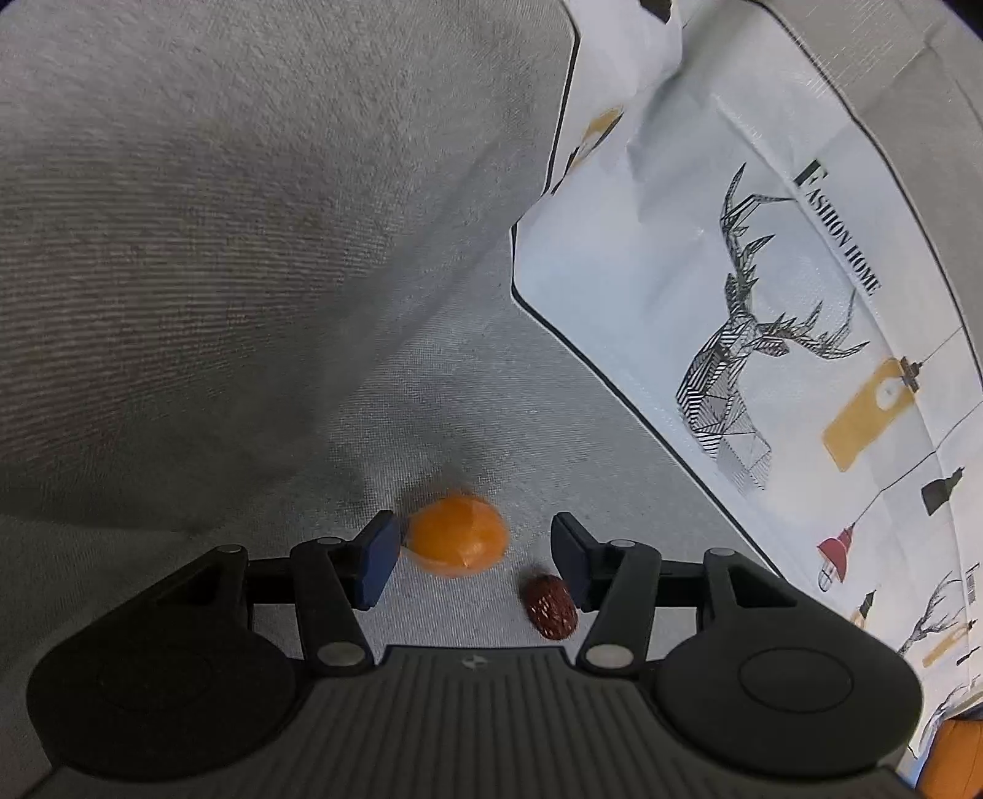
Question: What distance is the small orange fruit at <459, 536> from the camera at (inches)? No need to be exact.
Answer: ~7in.

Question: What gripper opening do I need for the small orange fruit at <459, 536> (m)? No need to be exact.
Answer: ~0.04m.

